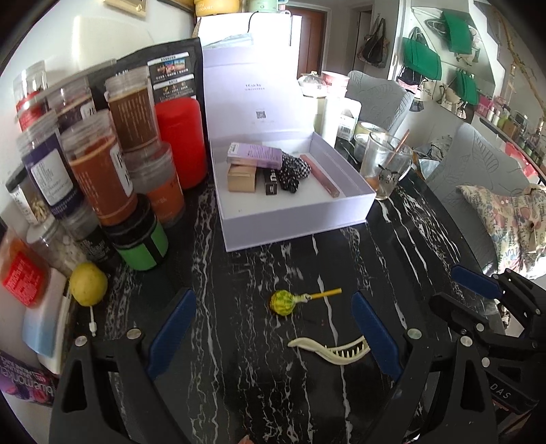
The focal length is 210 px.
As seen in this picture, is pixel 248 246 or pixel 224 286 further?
pixel 248 246

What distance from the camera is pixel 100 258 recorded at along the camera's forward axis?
8.23 inches

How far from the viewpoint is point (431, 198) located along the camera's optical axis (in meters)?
0.388

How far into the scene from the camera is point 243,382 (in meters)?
0.168

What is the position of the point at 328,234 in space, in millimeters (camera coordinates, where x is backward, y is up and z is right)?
(-298, -5, 82)

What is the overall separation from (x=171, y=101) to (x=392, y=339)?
38.7 cm

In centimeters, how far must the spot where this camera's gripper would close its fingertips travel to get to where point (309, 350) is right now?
11.7

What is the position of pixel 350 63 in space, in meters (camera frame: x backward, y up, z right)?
(-2.163, 2.450, 1.155)

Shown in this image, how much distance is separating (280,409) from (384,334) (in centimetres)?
15.8

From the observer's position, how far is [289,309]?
0.674ft

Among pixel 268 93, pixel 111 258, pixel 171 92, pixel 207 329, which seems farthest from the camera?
pixel 268 93

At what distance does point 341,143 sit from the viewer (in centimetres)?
51.5

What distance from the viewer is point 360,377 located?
0.169m

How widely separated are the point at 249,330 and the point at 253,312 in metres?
0.021

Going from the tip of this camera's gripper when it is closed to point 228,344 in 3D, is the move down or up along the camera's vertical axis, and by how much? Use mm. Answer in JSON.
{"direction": "down", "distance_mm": 84}

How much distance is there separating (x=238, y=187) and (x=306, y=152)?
0.202m

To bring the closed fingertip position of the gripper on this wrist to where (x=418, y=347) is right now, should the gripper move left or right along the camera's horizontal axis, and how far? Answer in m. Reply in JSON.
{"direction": "right", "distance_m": 0.055}

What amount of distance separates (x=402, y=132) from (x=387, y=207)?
208.9 cm

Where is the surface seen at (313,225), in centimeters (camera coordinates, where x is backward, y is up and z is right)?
(-28.6, 0.8, 5.8)

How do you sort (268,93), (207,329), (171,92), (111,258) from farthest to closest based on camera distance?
(268,93)
(171,92)
(111,258)
(207,329)

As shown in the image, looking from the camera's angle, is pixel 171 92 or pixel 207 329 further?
pixel 171 92

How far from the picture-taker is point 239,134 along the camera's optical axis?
37.3 centimetres

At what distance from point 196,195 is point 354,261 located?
0.272 m

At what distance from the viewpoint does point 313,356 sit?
18.8 cm

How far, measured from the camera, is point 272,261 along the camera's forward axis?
0.266 meters

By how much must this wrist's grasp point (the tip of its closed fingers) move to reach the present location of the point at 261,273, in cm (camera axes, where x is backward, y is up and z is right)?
(-12.2, -1.7, -1.2)

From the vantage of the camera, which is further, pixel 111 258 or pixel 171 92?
pixel 171 92
